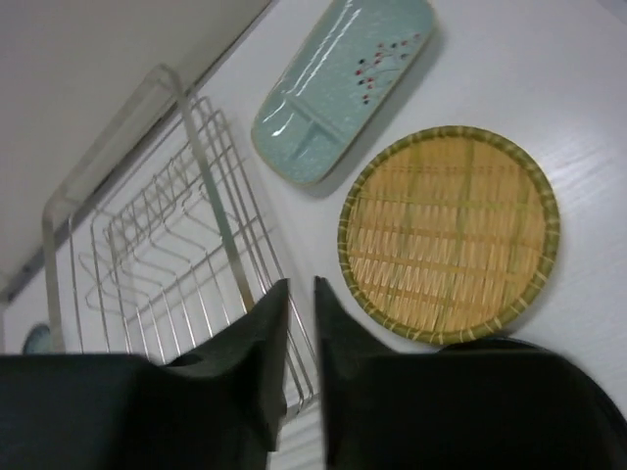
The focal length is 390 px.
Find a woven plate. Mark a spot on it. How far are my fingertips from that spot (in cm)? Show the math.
Where the fingertips would meet: at (301, 287), depth: about 14.9 cm
Woven plate: at (449, 235), depth: about 31.5 cm
Forward = object depth - fingertip depth = 31.5 - 14.9 = 16.6 cm
Right of the fingertips: about 11.4 cm
Down from the fingertips: about -2.1 cm
Straight-line distance = sqrt(forward^2 + right^2 + down^2) = sqrt(16.6^2 + 11.4^2 + (-2.1)^2) = 20.2 cm
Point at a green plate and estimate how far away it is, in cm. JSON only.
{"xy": [343, 88], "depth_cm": 40.8}
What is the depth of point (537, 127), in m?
0.301
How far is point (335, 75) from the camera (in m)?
0.419
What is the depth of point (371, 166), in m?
0.355
